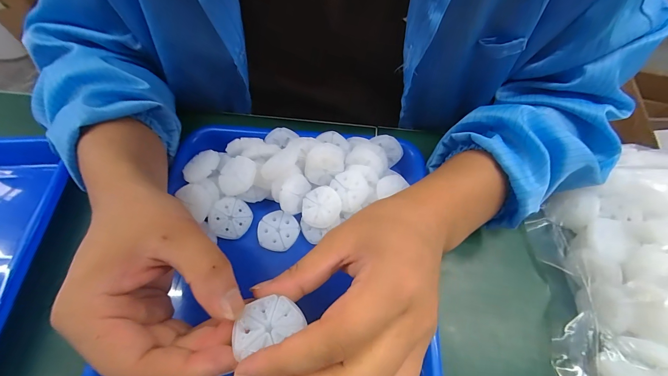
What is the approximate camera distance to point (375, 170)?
0.918 feet

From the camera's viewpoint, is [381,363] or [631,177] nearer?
[381,363]

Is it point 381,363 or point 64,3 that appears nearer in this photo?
point 381,363

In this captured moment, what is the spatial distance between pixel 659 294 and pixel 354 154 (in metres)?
0.246

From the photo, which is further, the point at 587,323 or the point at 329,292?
the point at 587,323

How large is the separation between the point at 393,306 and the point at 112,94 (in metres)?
0.279

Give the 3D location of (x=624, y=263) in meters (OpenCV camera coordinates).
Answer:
(0.231, 0.060, 0.235)

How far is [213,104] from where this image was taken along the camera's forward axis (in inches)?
13.91

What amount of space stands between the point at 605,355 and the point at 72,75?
477 millimetres

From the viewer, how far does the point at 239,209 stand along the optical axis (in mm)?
280

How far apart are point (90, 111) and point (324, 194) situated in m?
0.197

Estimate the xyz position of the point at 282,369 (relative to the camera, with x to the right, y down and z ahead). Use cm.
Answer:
(-2.3, 8.0, 13.1)

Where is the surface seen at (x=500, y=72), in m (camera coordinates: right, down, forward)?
(0.148, -0.102, 0.262)

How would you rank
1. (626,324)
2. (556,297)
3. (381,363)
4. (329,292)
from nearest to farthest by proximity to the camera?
1. (381,363)
2. (329,292)
3. (626,324)
4. (556,297)

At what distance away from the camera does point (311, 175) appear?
28.2cm

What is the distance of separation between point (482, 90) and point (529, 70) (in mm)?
40

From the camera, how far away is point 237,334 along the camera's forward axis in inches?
6.16

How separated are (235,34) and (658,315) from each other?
1.280ft

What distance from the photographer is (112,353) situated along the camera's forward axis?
0.445 feet

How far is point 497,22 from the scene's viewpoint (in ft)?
0.746

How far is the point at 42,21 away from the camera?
26.4cm

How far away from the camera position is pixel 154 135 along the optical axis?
0.275 meters

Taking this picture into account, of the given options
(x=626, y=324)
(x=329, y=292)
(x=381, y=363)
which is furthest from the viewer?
(x=626, y=324)
